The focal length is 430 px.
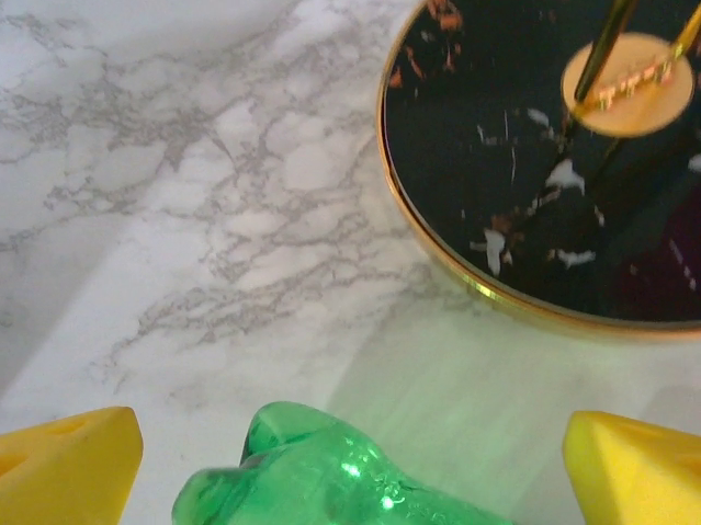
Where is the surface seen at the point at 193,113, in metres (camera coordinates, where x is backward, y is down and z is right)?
(-0.200, -0.069, -0.073)

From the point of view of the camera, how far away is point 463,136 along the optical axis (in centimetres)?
14.0

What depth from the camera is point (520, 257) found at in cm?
12.5

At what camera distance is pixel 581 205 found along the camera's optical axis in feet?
0.411

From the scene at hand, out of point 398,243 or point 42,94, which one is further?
point 42,94

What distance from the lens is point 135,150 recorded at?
20.3cm

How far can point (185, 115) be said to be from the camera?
0.201m

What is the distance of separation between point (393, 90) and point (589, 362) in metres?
0.110

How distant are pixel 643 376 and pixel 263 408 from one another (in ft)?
0.390

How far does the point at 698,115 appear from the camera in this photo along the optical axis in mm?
124

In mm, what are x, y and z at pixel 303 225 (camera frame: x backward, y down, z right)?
(-169, -15, -18)

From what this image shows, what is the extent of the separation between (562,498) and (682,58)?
135mm

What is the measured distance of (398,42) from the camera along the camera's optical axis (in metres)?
0.157

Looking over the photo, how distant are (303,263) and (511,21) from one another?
11.2cm

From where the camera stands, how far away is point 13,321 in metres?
0.192

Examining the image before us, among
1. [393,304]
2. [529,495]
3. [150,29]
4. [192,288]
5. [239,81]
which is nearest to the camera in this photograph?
[529,495]

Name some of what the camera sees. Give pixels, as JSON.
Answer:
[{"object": "green bottle", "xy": [318, 476]}]

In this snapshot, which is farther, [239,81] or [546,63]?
[239,81]
